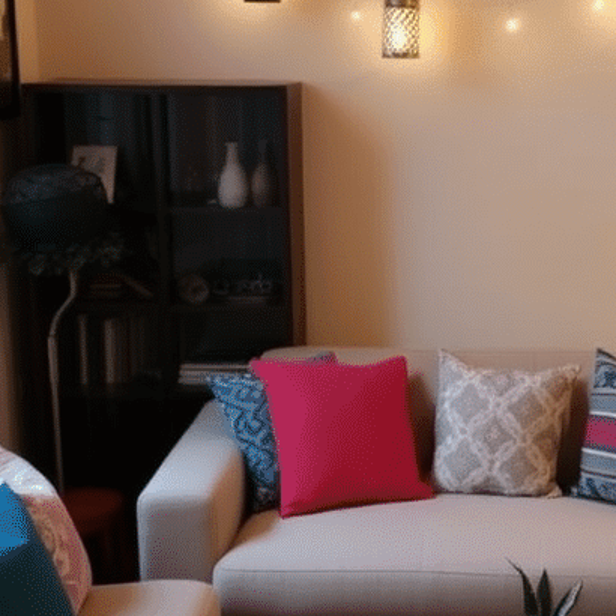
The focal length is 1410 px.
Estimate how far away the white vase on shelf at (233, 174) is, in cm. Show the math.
Endpoints: (233, 141), (232, 208)
True size ≈ 20.4 cm
Size in the image = √((233 − 232)² + (208 − 141)²) = 67 px
Distance = focal length × true size / size in the image = 1410 × 20.4 / 67 = 429.3 cm
